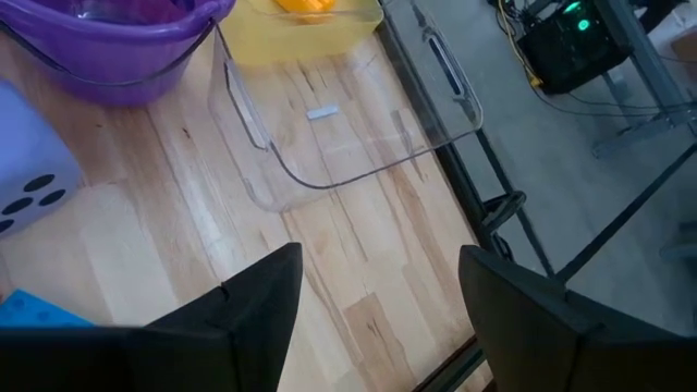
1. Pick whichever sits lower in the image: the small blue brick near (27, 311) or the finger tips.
the small blue brick near (27, 311)
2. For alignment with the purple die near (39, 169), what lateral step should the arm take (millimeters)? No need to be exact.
left: 195 millimetres
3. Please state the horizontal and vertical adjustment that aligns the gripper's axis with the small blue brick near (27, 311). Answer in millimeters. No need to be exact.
left: 221 millimetres; down: 96 millimetres
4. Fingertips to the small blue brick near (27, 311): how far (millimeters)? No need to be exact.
259 millimetres
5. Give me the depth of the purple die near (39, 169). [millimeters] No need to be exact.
209 millimetres
